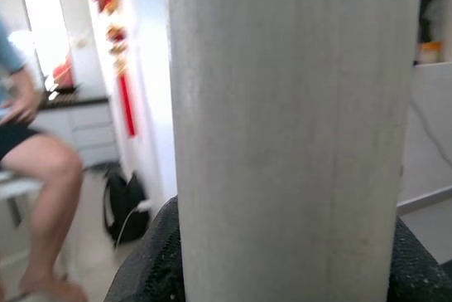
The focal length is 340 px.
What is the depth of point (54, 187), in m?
0.945
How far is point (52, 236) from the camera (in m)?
0.981
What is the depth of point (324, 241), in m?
0.052
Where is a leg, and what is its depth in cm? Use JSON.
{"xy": [291, 162], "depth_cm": 5.1}
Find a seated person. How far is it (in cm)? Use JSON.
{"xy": [14, 153], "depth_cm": 94.7}
